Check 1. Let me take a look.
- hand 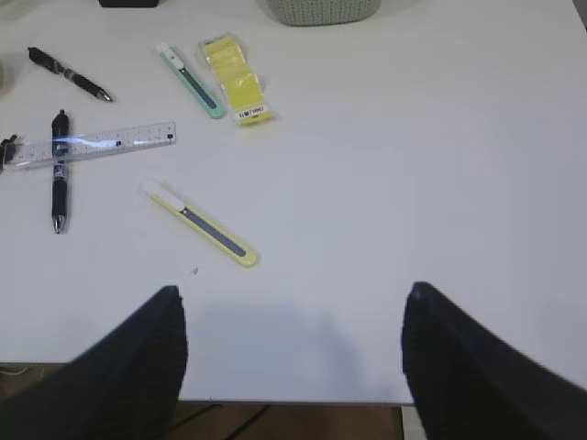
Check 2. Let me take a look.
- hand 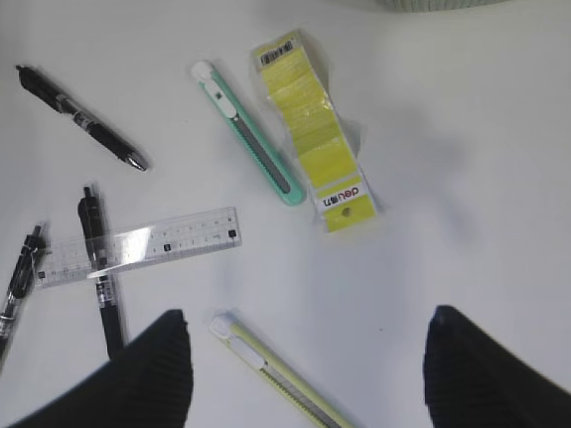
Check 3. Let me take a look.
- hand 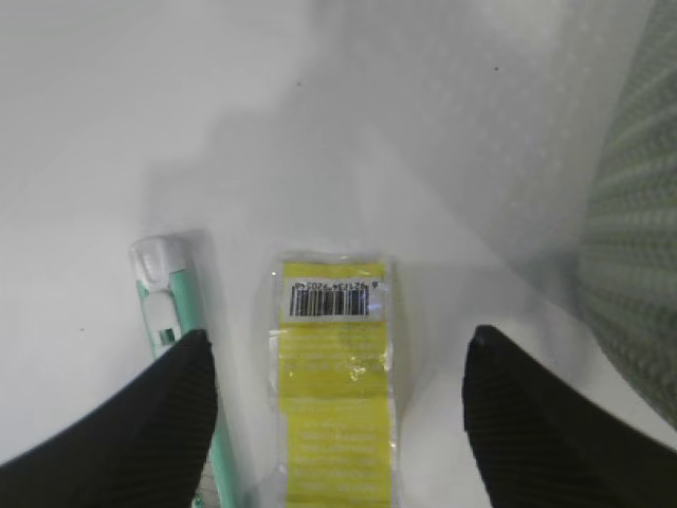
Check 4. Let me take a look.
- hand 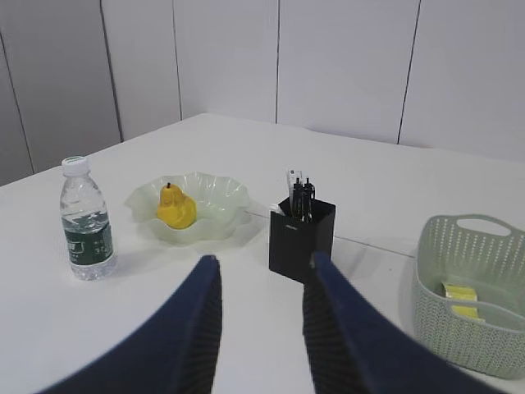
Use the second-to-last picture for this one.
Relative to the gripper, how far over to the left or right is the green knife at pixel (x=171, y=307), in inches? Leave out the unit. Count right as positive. -2.0
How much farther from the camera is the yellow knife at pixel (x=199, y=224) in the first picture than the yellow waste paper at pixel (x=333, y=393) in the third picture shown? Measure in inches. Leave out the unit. 9.1
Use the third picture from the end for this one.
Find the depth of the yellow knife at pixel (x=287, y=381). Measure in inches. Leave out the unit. 13.1
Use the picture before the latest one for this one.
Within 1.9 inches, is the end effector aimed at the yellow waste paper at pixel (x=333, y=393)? yes
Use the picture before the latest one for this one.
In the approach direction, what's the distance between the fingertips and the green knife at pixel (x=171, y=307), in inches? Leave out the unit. 1.6
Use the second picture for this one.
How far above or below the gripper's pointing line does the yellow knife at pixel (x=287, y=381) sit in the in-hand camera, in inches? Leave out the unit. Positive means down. 6.5
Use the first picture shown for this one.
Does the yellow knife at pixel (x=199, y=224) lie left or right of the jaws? left
